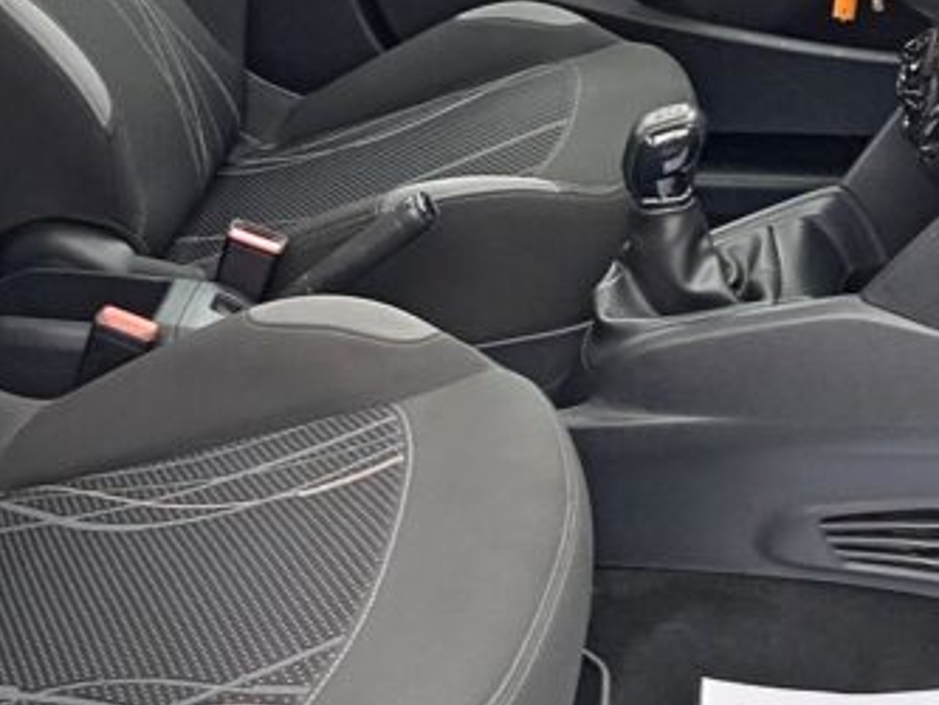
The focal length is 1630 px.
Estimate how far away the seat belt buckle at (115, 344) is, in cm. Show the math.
Edge pixels: (78, 371), (161, 327)
True size ≈ 7.2 cm
Size in the image = √((161 − 78)² + (371 − 327)²) = 94 px
Distance from the camera = focal length × true size ÷ size in the image = 1630 × 7.2 ÷ 94 = 124.9 cm
